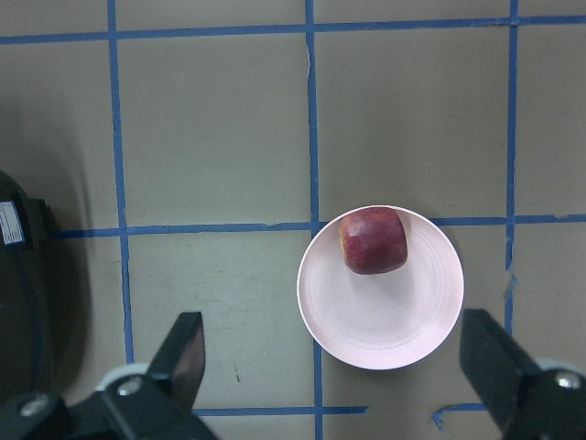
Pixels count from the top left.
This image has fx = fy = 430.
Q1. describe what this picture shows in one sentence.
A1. a view from above of a dark red apple-like object on a pale pinkish-white plate, on a grey surface with blue grid lines, with black gripper fingers at the bottom and a dark object at the left edge.

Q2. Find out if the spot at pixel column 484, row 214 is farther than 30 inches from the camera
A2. No

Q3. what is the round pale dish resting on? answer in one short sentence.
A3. it's resting on a grey surface marked with a grid of blue lines.

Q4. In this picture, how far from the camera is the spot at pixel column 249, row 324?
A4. Approx. 21.3 inches

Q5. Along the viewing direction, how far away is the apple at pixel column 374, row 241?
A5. Approx. 17.8 inches

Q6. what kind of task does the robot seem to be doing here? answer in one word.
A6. manipulation

